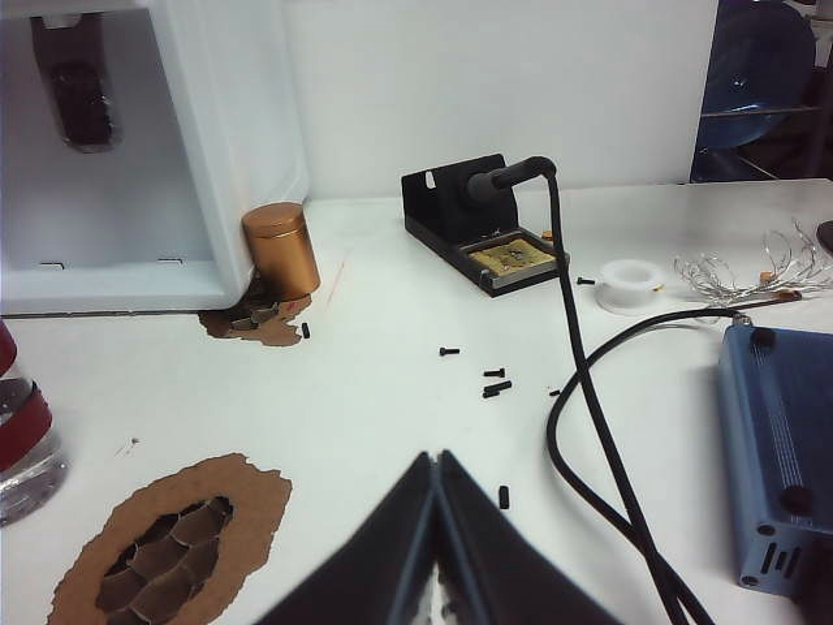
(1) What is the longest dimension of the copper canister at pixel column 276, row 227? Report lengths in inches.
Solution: 3.0
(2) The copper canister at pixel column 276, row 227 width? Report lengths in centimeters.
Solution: 4.5
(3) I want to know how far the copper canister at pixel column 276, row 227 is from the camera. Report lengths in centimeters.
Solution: 45.3
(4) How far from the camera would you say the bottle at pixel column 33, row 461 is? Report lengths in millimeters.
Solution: 297
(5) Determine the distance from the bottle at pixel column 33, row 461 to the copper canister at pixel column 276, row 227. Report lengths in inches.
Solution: 8.9
